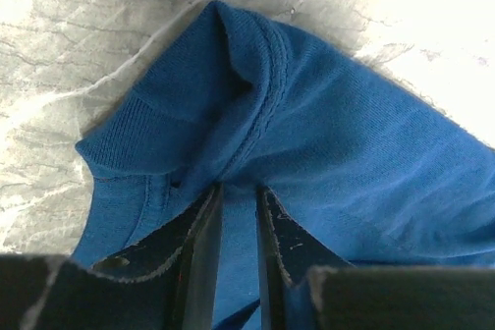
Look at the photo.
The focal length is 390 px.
The fingertips would draw level with the navy fabric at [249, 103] after a forward move of 0.2 inches.
Laterally, the navy fabric lies away from the gripper tips by 0.2 inches to the right.
